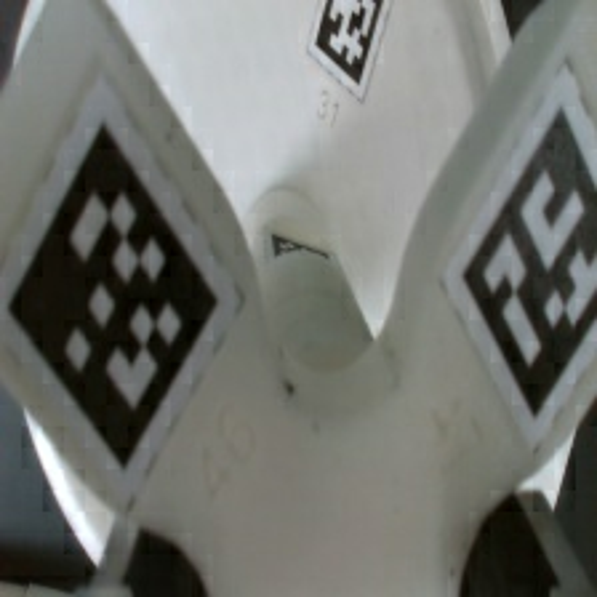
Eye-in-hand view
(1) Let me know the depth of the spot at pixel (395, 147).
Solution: In camera coordinates, the spot at pixel (395, 147) has a depth of 176 millimetres.
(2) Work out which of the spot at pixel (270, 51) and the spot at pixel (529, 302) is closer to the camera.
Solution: Weighing the spot at pixel (270, 51) against the spot at pixel (529, 302) for camera distance, the nearer is the spot at pixel (529, 302).
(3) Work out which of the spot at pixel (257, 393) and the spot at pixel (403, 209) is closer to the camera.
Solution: Depth-wise, of the spot at pixel (257, 393) and the spot at pixel (403, 209), the nearer is the spot at pixel (257, 393).
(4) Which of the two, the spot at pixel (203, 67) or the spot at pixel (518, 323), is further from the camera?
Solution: In terms of distance to the camera, between the spot at pixel (203, 67) and the spot at pixel (518, 323) the larger belongs to the spot at pixel (203, 67).
